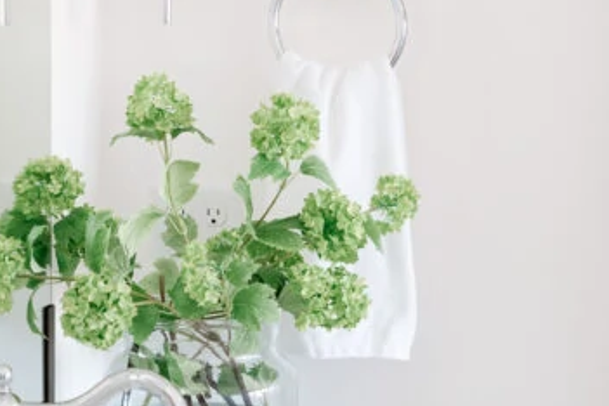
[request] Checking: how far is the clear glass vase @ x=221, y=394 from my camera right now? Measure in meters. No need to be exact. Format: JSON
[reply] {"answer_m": 2.3}
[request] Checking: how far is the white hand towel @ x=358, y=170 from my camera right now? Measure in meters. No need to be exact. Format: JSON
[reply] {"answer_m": 2.5}
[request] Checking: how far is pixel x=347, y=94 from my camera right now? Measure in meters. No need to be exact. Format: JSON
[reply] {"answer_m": 2.5}
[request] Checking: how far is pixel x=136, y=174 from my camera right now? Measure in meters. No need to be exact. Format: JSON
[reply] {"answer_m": 2.7}
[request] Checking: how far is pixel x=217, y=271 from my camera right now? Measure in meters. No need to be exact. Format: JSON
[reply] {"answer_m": 2.2}
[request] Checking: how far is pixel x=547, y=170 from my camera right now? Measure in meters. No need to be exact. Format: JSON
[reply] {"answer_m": 2.5}
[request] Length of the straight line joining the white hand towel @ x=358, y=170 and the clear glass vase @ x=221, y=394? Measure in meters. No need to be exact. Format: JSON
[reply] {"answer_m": 0.4}
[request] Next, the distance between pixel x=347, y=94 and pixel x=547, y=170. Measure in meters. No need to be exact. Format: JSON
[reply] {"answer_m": 0.2}
